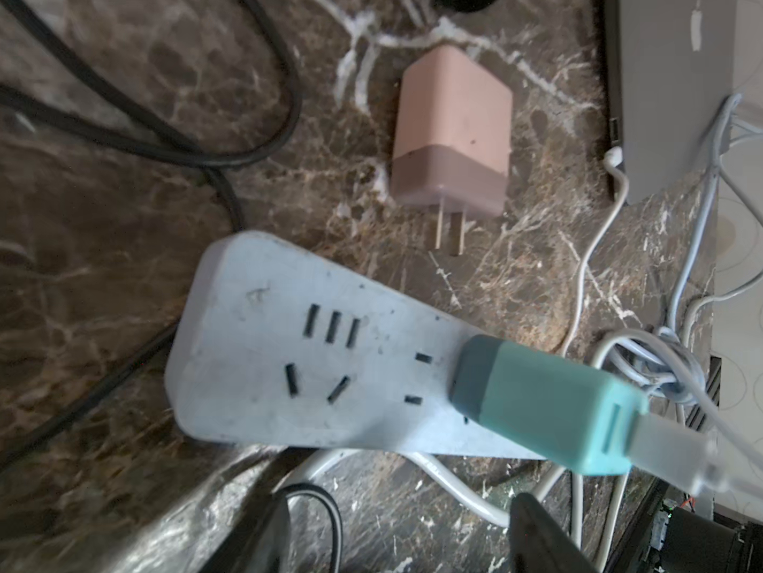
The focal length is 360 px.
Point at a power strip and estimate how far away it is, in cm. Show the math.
Position in the image: (309, 359)
Opposite edges: (350, 448), (361, 275)
Apparent span = sqrt((361 - 350)^2 + (448 - 275)^2) = 173 px
True span: about 4.4 cm
Distance = focal length * true span / apparent span = 360 * 4.4 / 173 = 9.2 cm
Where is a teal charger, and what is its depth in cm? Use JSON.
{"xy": [558, 406], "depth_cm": 9.5}
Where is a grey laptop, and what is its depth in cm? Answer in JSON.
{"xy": [669, 29], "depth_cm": 26.5}
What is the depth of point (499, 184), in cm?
13.6
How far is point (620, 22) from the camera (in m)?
0.22
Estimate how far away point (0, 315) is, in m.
0.08
